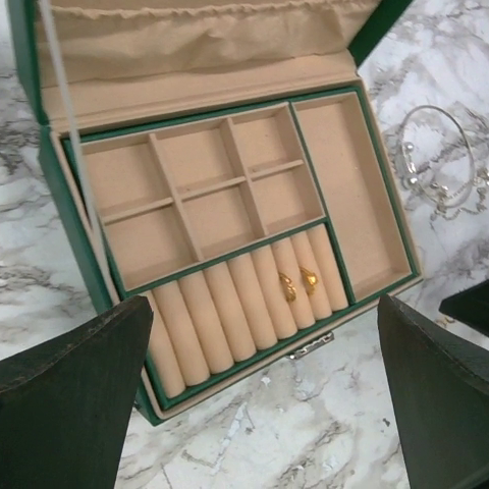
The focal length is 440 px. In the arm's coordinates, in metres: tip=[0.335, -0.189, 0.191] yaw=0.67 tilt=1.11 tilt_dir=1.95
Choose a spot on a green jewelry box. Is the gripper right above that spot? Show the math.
Green jewelry box: pixel (224, 193)
Spot straight below the gripper: (164, 312)
Gap right in the picture ≈ 0.039 m
Gap up in the picture ≈ 0.079 m
Picture right, in the arm's axes = (cos(yaw), sin(yaw)) = (cos(0.67), sin(0.67)) = (0.784, 0.621)
Picture up, in the arm's axes = (-sin(yaw), cos(yaw)) = (-0.621, 0.784)
Move = gap right · picture right + gap up · picture up = 0.039 · (0.784, 0.621) + 0.079 · (-0.621, 0.784) = (-0.018, 0.086) m
Goal = tip + move = (0.335, -0.189) + (-0.018, 0.086) = (0.317, -0.103) m
Distance to move = √((-0.018)² + 0.086²) = 0.088 m
Lined up (within 0.02 m)? 0.088 ≥ 0.02, so no
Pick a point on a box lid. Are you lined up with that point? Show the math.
Box lid: pixel (98, 24)
Spot straight below the gripper: (164, 312)
Gap right in the picture ≈ -0.052 m
Gap up in the picture ≈ 0.126 m
Picture right, in the arm's axes = (cos(yaw), sin(yaw)) = (cos(0.67), sin(0.67)) = (0.784, 0.621)
Picture up, in the arm's axes = (-sin(yaw), cos(yaw)) = (-0.621, 0.784)
Move = gap right · picture right + gap up · picture up = -0.052 · (0.784, 0.621) + 0.126 · (-0.621, 0.784) = (-0.119, 0.066) m
Goal = tip + move = (0.335, -0.189) + (-0.119, 0.066) = (0.216, -0.123) m
Distance to move = √((-0.119)² + 0.066²) = 0.136 m
Lined up (within 0.02 m)? 0.136 ≥ 0.02, so no
